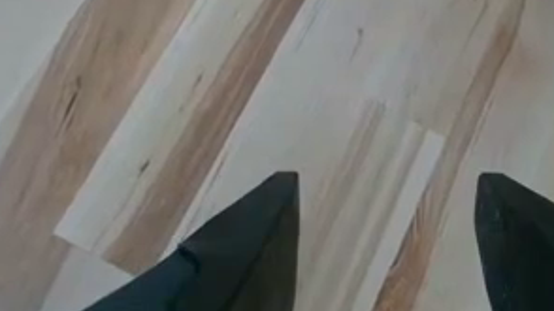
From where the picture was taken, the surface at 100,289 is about 26 cm away.
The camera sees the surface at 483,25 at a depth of 28 cm.
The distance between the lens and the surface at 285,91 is 28 cm.
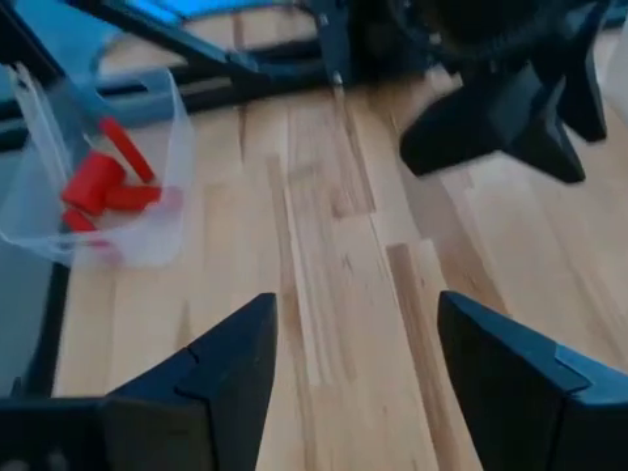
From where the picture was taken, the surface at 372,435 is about 33 cm away.
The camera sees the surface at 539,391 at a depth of 6 cm.
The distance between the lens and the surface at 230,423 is 7 cm.
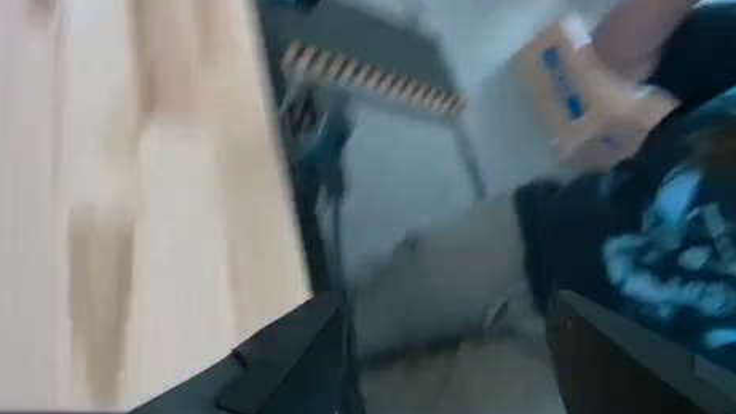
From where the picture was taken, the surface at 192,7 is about 39 cm away.
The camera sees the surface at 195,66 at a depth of 36 cm.
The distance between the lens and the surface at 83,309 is 25 cm.
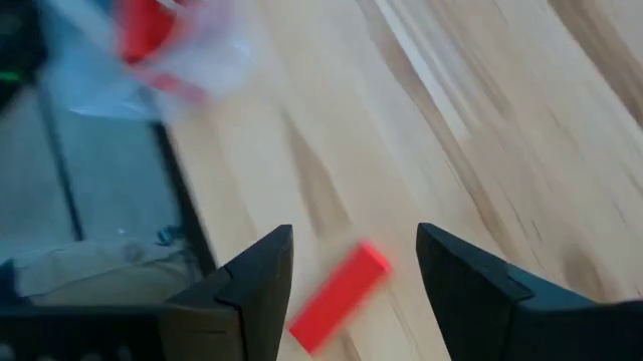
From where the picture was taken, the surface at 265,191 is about 28 cm away.
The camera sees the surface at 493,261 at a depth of 8 cm.
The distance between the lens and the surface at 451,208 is 22 cm.
